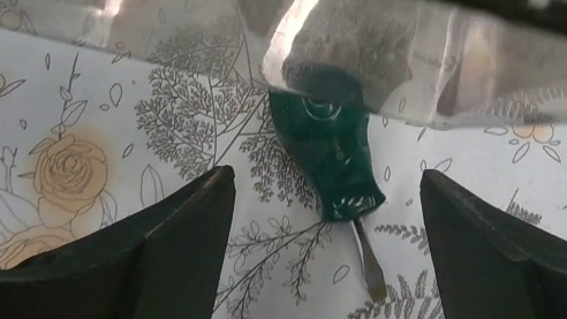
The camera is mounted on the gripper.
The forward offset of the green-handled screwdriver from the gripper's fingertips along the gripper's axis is 15mm.
